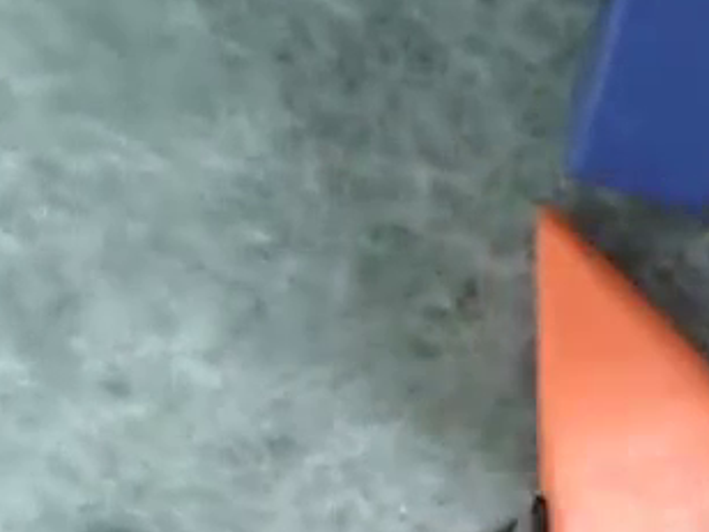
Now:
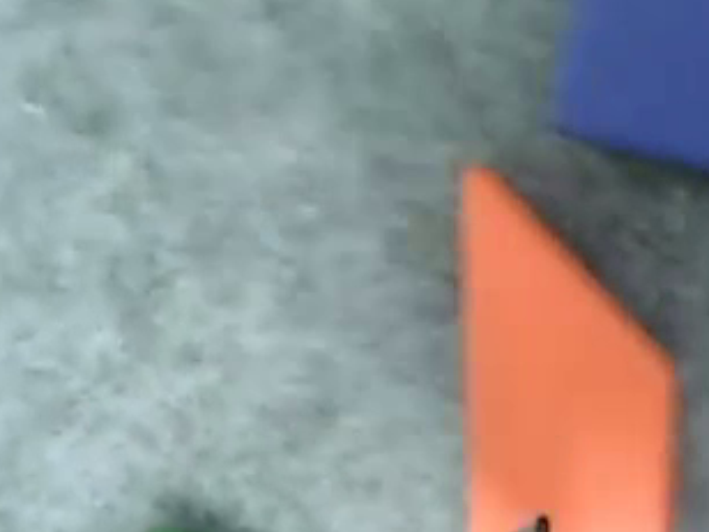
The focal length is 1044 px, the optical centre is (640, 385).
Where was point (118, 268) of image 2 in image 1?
[13, 284]
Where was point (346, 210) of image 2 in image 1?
[303, 231]
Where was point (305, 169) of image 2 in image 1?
[250, 182]
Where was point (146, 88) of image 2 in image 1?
[38, 78]
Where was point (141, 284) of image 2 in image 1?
[45, 303]
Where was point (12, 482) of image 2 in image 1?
out of view
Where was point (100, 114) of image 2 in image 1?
out of view
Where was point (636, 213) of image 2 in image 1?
[653, 247]
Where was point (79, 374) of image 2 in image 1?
out of view
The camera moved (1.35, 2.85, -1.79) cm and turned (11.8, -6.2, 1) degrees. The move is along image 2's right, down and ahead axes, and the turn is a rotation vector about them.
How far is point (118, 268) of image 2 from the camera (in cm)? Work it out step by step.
Same point in image 1: (13, 284)
Lens distortion: small
With the camera's turn undone = (13, 284) rotated by (-11.8, 6.2, -1) degrees = (157, 509)
Disparity in y = 509 − 268 = 241 px
Pixels from centre = 509 − 385 = 124 px
Depth = (focal length × move down − pixels from centre × move ahead) ÷ disparity = (1044 × 2.85 − 124 × (-1.79)) ÷ 241 = (2975.4 − (-221.96)) ÷ 241 = 3197.36 ÷ 241 = 13.3 cm
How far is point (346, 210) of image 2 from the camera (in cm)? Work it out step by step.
Same point in image 1: (303, 231)
Lens distortion: small
With the camera's turn undone = (303, 231) rotated by (-11.8, 6.2, -1) degrees = (426, 453)
Disparity in y = 453 − 210 = 243 px
Pixels from centre = 453 − 385 = 68 px
Depth = (focal length × move down − pixels from centre × move ahead) ÷ disparity = (1044 × 2.85 − 68 × (-1.79)) ÷ 243 = (2975.4 − (-121.72)) ÷ 243 = 3097.12 ÷ 243 = 12.7 cm
